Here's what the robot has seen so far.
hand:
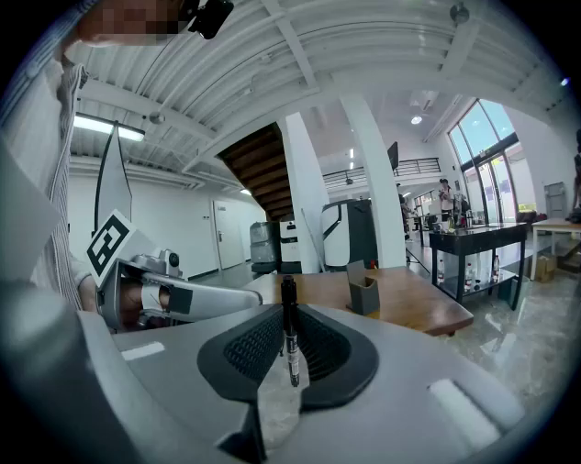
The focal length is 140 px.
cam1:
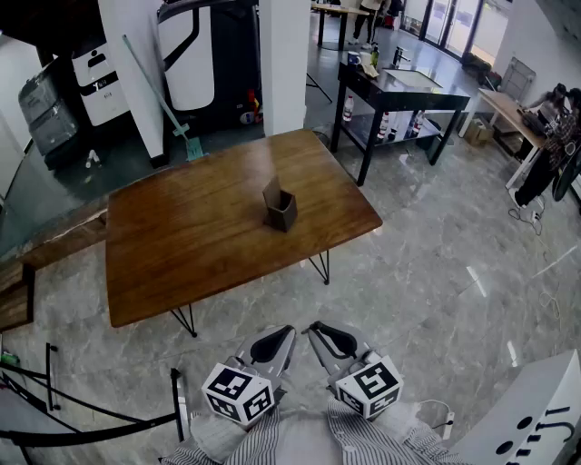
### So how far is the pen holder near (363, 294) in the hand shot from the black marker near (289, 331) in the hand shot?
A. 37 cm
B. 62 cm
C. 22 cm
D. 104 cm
A.

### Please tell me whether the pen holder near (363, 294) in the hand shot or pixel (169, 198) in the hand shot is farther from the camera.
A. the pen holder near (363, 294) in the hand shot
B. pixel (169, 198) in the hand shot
B.

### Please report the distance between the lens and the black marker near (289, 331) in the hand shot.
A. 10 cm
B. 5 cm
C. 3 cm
A.

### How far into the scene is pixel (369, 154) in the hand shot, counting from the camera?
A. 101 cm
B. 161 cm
A.

